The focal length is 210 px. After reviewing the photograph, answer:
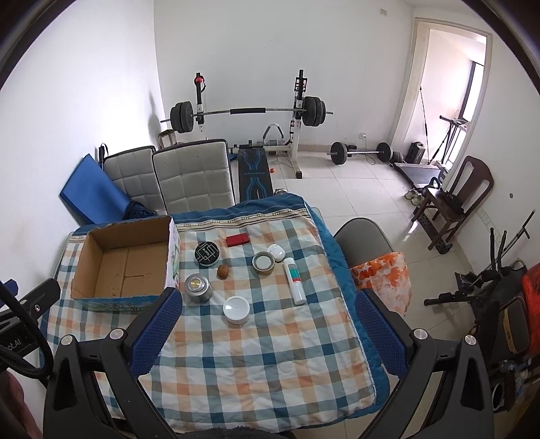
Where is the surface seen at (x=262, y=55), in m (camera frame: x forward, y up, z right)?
(1.612, 1.815, -0.062)

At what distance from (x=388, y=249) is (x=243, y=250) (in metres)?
0.444

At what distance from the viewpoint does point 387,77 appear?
178.0 cm

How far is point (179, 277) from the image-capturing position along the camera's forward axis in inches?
22.77

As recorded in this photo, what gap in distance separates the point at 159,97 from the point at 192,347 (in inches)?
97.94

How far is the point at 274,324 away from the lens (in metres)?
0.499

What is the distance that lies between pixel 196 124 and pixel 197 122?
0.197 m

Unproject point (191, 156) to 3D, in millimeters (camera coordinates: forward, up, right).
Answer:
(966, 371, -390)

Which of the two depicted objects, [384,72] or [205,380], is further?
[384,72]

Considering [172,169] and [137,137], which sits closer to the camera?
[172,169]

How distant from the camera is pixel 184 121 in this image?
5.508 feet

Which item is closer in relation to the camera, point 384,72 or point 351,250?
point 351,250

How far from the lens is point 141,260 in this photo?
603 mm

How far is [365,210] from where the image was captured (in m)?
1.913

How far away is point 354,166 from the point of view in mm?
2458

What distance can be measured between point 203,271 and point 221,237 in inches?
5.39

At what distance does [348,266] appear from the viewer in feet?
2.148

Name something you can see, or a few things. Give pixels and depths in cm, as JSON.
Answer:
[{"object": "red flat case", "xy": [237, 240], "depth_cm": 67.4}, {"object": "white tube", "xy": [294, 279], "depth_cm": 57.6}, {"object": "white round jar", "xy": [236, 309], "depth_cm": 50.3}, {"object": "metal tin", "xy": [198, 288], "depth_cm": 52.1}, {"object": "black round tin", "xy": [207, 253], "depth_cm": 62.5}, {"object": "small white case", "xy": [277, 253], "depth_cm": 63.8}]
